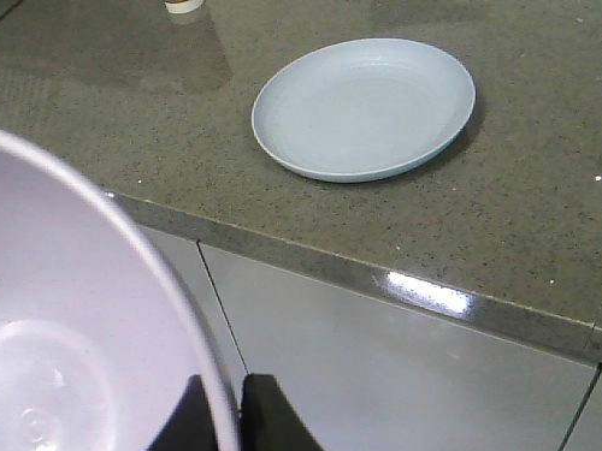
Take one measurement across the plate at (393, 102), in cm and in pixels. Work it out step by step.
Physical size ≈ 22.4 cm
Endpoints: (256, 137), (472, 83)
Size in the image = √((472 − 256)² + (137 − 83)²) = 223 px
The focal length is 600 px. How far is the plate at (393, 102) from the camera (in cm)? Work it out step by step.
Depth = focal length × physical size ÷ size in the image = 600 × 22.4 ÷ 223 = 60.3 cm
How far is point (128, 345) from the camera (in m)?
0.15
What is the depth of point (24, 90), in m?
0.86
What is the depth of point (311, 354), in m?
0.74
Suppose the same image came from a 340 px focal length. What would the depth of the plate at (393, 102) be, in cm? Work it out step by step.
Depth = focal length × physical size ÷ size in the image = 340 × 22.4 ÷ 223 = 34.2 cm
